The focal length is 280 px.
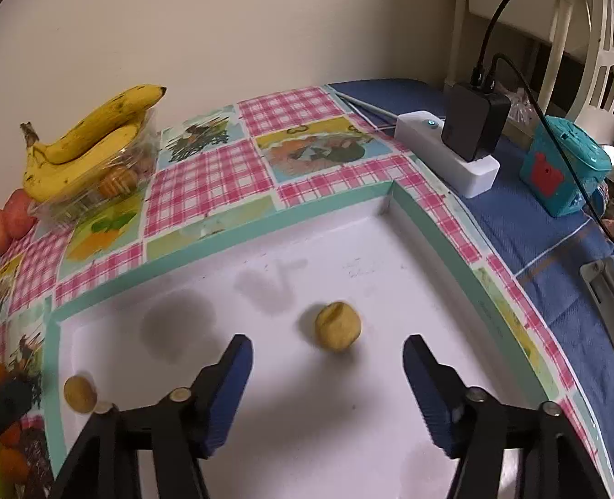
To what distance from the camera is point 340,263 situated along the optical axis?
182mm

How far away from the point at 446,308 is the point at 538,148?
0.204 m

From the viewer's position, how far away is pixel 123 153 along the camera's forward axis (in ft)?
0.776

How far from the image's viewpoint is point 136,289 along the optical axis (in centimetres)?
17.1

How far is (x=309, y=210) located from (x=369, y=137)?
0.473 ft

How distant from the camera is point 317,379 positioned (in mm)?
139

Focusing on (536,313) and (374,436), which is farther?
(536,313)

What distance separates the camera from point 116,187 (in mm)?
255

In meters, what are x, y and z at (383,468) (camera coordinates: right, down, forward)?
(0.037, 0.110, 0.105)

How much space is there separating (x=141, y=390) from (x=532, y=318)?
0.879ft

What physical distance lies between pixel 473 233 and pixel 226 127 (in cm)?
30.9

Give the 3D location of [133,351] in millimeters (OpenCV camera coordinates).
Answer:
(-120, 67, 156)

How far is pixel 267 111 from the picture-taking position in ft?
1.122

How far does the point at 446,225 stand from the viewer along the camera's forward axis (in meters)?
0.196

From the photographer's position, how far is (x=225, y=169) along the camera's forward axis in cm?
25.9

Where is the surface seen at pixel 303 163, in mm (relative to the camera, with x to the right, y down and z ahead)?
(-4, -76, 243)

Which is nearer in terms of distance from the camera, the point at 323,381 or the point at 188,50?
the point at 323,381

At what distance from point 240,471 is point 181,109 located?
17.13 inches

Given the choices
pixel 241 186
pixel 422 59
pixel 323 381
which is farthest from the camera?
pixel 422 59

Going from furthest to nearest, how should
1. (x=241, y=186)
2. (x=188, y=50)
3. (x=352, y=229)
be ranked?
(x=188, y=50) → (x=241, y=186) → (x=352, y=229)

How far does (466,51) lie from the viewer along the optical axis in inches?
13.94

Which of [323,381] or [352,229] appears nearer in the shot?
[323,381]

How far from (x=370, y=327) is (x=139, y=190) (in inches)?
10.80
